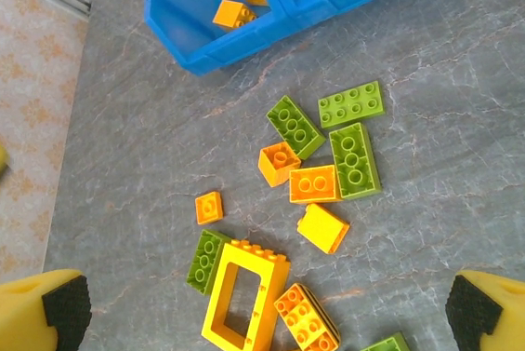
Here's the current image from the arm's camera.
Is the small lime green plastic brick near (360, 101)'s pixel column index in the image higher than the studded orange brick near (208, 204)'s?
Yes.
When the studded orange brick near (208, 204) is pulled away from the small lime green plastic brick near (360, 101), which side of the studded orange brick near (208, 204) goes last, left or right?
Right.
